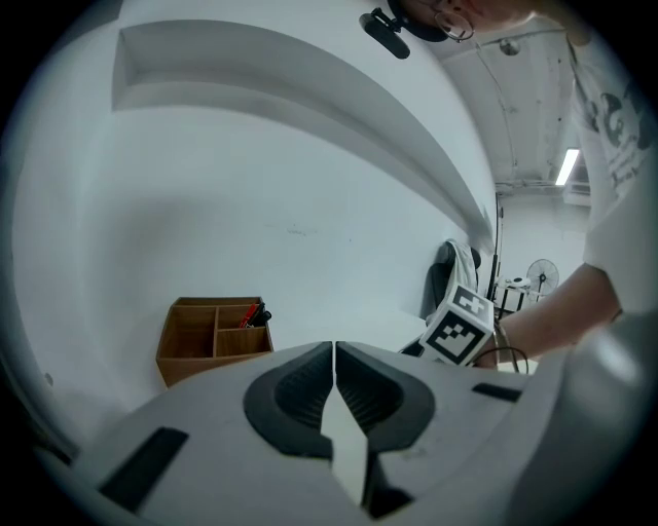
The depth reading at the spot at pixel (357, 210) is 496 millimetres.
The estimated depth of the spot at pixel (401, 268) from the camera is 668 millimetres.
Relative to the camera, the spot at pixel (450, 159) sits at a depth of 543 millimetres.
